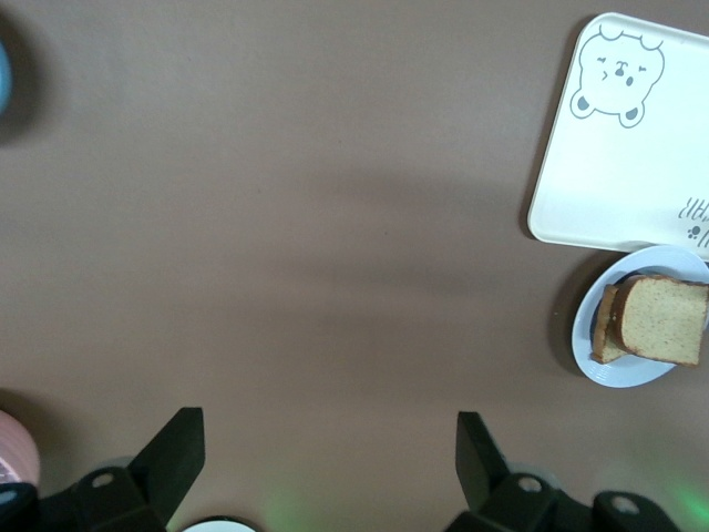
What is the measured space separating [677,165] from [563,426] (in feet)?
1.349

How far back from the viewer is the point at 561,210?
21.60 inches

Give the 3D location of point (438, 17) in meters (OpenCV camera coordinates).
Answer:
(0.085, -0.269, 0.452)

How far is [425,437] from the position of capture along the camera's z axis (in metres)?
0.631

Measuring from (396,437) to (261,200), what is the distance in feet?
1.267

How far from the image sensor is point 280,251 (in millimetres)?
504

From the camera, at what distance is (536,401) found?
64.8 centimetres

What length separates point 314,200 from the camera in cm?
49.2

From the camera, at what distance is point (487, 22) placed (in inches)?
18.19

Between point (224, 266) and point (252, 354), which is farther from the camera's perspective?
point (252, 354)

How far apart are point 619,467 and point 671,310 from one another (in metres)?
0.338

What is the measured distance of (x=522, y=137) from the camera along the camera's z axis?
511 mm

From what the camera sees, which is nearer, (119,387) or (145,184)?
(145,184)

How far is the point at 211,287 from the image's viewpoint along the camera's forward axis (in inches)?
19.82

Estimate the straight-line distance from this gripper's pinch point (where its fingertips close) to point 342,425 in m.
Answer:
0.461

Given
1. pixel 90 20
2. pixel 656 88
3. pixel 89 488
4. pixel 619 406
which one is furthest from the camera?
pixel 619 406

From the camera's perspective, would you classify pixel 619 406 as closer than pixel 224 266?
No

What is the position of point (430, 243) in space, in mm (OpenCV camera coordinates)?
(90, -34, 534)

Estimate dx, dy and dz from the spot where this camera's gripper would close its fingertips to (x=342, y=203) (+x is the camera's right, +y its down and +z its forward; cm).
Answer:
(-0.7, -14.0, 33.4)

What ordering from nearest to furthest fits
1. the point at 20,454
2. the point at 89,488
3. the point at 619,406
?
the point at 89,488, the point at 20,454, the point at 619,406

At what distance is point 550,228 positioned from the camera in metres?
0.554

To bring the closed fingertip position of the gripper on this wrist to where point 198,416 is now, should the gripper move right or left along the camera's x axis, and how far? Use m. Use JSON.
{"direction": "left", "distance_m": 0.045}

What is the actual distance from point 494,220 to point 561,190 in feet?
0.304

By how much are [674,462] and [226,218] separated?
2.797ft

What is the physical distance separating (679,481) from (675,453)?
0.071 meters

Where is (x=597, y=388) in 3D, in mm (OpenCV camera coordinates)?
(372, 182, 662)

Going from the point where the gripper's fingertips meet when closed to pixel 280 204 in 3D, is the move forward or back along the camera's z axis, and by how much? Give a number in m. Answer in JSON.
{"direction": "forward", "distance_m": 0.323}
